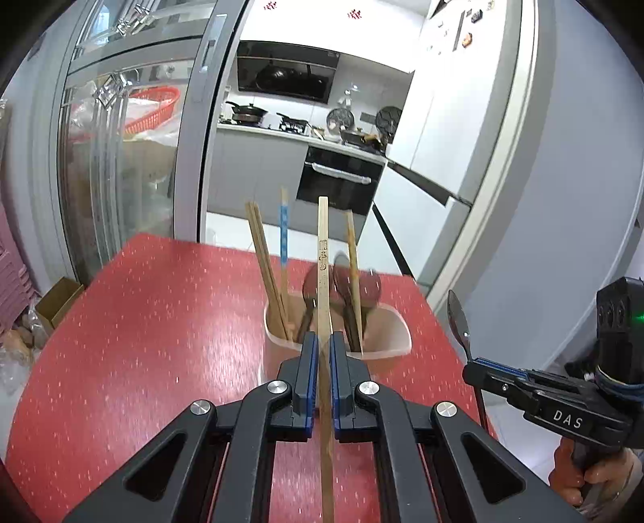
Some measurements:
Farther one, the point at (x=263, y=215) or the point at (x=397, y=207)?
point at (x=263, y=215)
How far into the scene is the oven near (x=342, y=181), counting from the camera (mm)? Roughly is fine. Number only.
1814
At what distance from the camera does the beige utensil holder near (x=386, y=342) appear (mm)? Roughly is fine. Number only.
299
